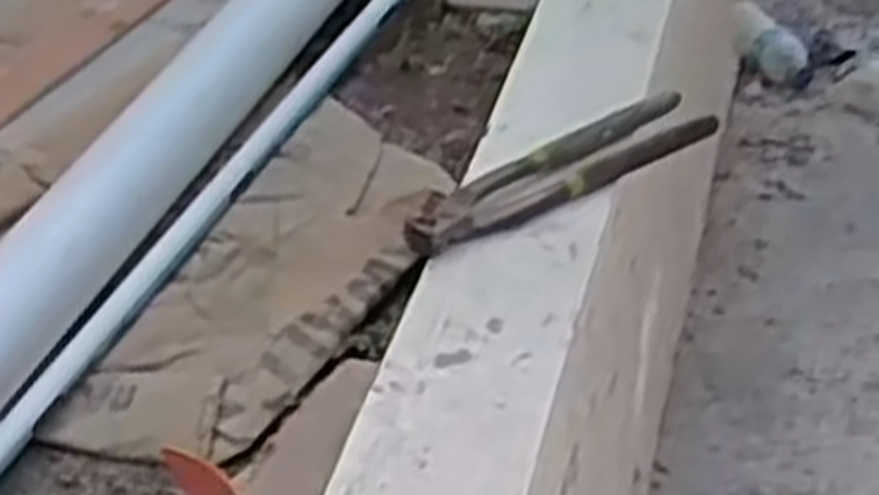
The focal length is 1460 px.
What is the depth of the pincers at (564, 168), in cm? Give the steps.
Edges: (415, 253), (713, 114)
Physical size ≈ 20.5 cm
Size in the image = √((713 − 415)² + (253 − 114)²) = 329 px
Depth = focal length × physical size / size in the image = 1460 × 20.5 / 329 = 91.0 cm
